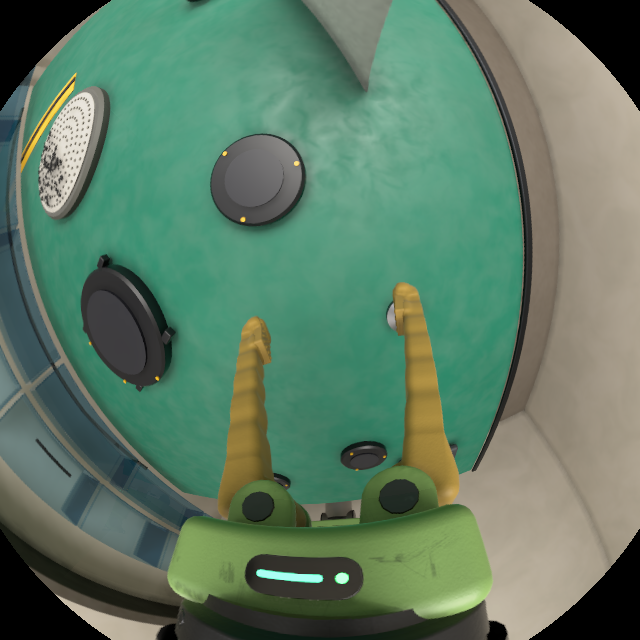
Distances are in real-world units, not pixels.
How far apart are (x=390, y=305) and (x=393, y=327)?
1.33 inches

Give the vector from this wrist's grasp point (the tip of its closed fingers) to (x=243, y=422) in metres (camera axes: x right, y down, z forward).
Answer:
(-0.036, 0.044, -0.094)

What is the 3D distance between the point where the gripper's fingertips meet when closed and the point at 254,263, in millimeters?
173

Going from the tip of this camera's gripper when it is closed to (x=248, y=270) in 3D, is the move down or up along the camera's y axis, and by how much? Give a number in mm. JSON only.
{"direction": "up", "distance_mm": 64}

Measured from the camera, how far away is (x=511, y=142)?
0.626ft

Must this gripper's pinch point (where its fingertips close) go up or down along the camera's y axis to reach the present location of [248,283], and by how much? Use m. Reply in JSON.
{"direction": "up", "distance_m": 0.047}

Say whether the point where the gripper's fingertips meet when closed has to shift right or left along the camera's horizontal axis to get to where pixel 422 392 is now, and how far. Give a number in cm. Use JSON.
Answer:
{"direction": "right", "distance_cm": 2.8}

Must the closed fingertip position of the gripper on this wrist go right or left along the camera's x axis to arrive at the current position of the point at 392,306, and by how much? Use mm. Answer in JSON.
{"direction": "right", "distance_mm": 94}

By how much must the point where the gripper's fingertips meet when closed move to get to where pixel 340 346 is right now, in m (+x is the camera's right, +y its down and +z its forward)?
(0.024, 0.045, 0.176)

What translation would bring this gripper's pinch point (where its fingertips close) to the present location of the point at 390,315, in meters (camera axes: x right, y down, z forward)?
(0.093, -0.002, 0.142)

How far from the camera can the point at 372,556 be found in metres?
0.021

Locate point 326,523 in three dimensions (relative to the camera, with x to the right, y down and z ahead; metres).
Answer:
(0.024, 0.749, 0.614)

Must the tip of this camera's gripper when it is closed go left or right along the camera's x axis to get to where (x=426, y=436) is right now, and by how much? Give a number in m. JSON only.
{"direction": "right", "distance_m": 0.023}

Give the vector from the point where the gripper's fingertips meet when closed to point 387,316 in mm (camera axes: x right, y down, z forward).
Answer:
(89, 0, 144)

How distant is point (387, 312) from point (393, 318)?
0.48 inches

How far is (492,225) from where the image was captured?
0.259m

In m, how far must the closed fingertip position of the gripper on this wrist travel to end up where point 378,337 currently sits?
0.189

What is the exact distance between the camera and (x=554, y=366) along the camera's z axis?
1096mm

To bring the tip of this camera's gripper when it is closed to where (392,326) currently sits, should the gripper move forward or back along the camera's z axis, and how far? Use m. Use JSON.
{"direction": "forward", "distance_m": 0.150}
